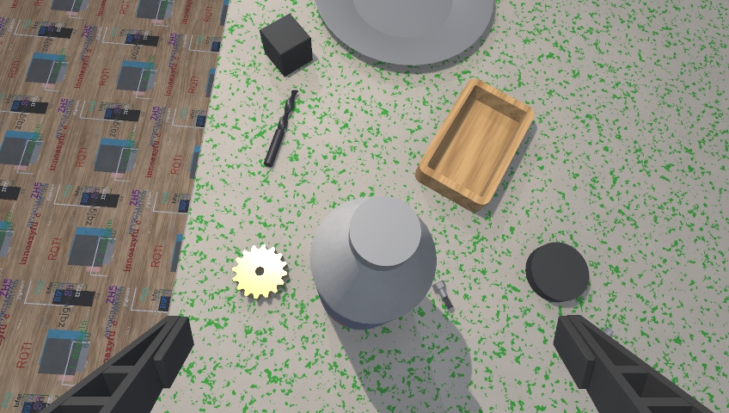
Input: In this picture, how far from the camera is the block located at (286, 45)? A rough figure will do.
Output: 38 centimeters
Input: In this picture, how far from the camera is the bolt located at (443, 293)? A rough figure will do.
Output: 35 centimeters
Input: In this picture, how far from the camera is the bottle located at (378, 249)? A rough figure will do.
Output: 17 centimeters
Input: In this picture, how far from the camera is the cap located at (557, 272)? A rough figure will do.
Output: 36 centimeters
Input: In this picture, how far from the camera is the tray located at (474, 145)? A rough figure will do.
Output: 40 centimeters
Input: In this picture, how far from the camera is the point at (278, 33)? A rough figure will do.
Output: 39 centimeters
